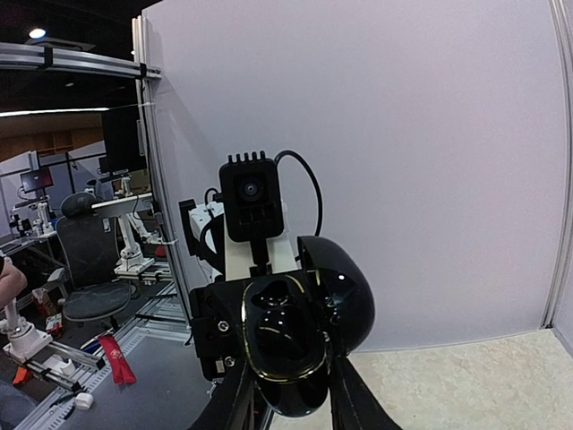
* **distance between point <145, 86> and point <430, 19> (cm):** 67.0
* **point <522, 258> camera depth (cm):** 58.7
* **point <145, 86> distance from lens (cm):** 65.1
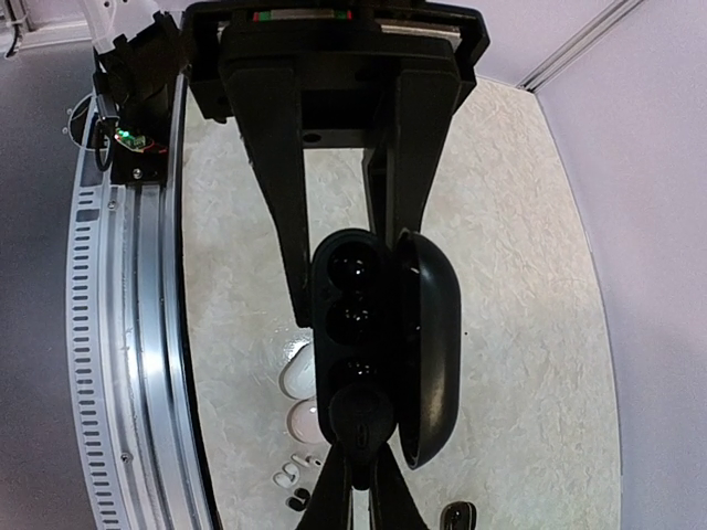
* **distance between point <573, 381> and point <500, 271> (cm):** 24.1
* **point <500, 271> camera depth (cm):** 53.8
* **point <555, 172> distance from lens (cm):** 66.6
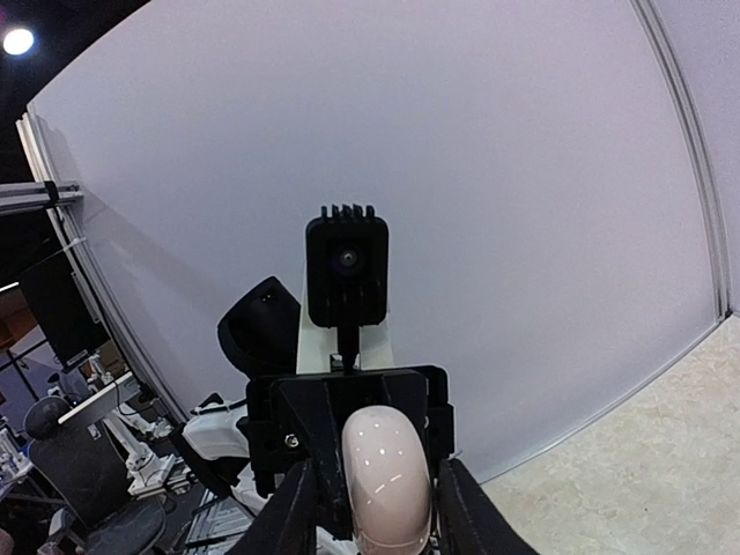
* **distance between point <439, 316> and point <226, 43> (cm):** 49.8
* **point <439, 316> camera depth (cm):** 56.4
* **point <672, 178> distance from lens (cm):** 54.6
